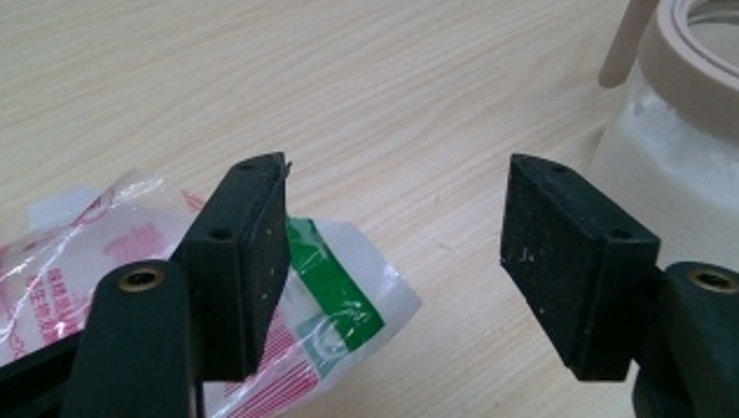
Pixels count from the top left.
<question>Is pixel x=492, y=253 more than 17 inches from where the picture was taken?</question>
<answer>No.</answer>
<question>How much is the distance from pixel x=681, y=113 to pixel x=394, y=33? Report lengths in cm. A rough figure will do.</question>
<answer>Roughly 21 centimeters.</answer>
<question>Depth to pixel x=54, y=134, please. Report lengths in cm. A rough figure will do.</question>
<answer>Roughly 28 centimeters.</answer>
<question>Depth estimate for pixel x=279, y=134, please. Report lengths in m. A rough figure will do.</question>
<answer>Roughly 0.27 meters.</answer>
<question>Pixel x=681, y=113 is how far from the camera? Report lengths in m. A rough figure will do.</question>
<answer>Roughly 0.16 meters.</answer>
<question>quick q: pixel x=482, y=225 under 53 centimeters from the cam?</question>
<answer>Yes.</answer>
